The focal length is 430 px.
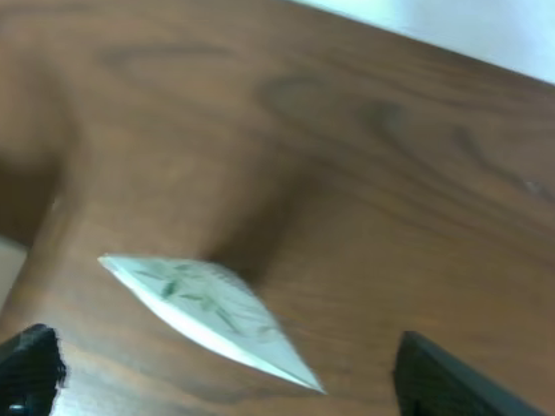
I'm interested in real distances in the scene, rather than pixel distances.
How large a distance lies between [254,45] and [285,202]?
0.450 ft

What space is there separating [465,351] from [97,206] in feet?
1.009

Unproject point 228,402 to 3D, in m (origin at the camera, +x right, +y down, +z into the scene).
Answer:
(-0.037, 0.145, 0.319)

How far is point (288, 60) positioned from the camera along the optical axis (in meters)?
0.369

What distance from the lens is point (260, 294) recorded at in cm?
33.6

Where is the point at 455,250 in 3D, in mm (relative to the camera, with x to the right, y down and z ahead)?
(140, 34, 365)

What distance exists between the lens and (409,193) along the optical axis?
0.367 meters

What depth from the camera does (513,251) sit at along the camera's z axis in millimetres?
372

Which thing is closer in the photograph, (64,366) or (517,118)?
(64,366)

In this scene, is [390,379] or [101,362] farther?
[390,379]

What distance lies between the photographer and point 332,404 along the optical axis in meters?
0.331

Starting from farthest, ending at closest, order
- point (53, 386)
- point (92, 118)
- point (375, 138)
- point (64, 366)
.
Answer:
point (375, 138), point (92, 118), point (64, 366), point (53, 386)

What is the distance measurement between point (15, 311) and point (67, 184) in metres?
0.105

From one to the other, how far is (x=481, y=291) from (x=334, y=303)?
118 mm

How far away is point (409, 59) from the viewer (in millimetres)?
386

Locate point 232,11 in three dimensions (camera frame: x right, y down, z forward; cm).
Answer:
(-4.0, -17.0, 36.8)

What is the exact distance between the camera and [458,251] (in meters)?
0.365

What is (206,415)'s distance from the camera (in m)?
0.315

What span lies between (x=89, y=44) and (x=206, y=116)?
11.7 centimetres

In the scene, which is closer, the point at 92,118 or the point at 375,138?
the point at 92,118

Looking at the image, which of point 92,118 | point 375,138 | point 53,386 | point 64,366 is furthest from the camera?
point 375,138

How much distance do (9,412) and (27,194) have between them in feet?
0.959

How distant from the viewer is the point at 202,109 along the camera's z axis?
1.152 ft
